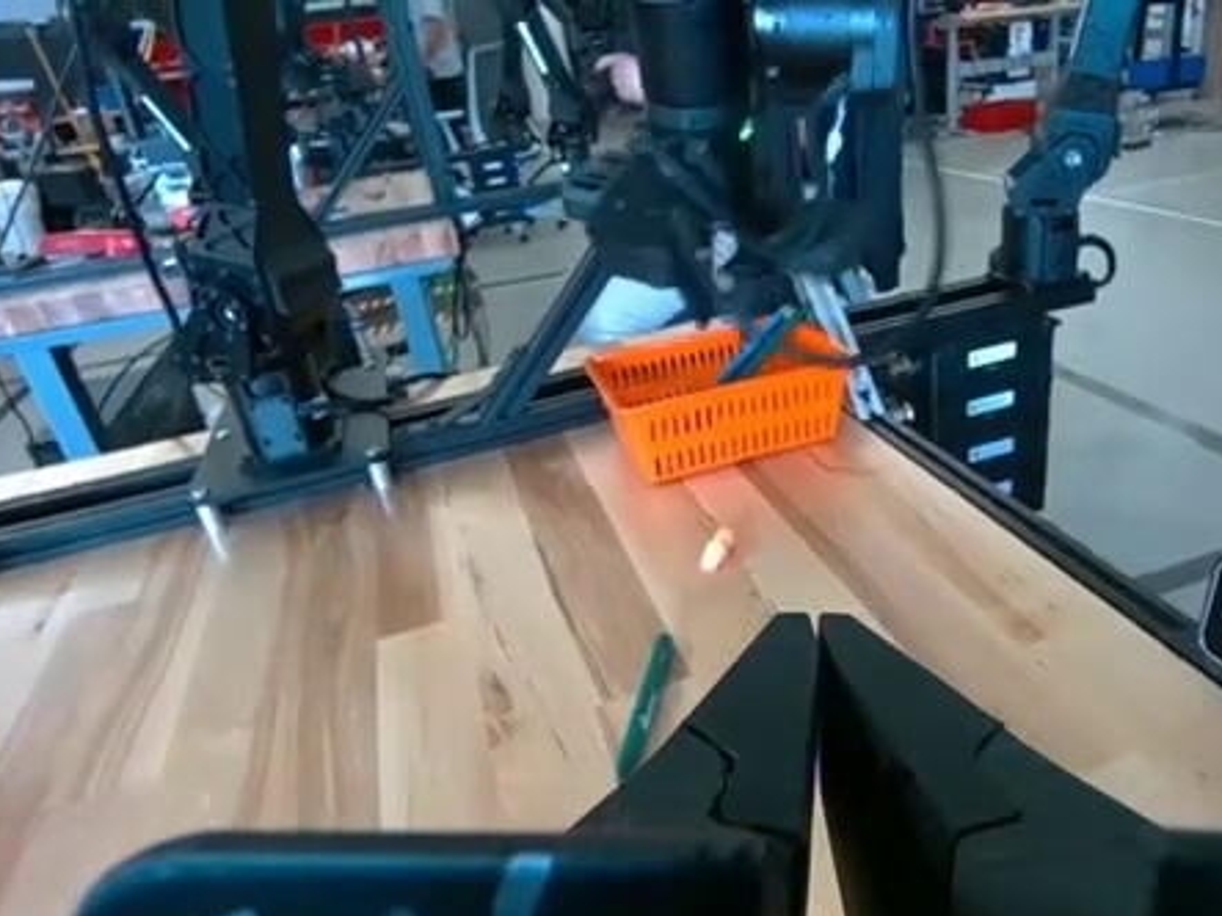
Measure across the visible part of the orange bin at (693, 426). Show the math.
True size ≈ 13.5 cm
Edge pixels: (613, 423), (829, 367)
Size in pixels = √((829 - 613)² + (423 - 367)²) = 223 px
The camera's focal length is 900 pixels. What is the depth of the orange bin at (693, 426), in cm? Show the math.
Distance from the camera = focal length · true size / size in pixels = 900 · 13.5 / 223 = 54.5 cm
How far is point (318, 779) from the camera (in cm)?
35.4
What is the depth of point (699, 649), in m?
0.400
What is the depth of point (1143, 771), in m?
0.311
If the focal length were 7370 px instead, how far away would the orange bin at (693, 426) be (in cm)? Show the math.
Distance from the camera = focal length · true size / size in pixels = 7370 · 13.5 / 223 = 446.2 cm
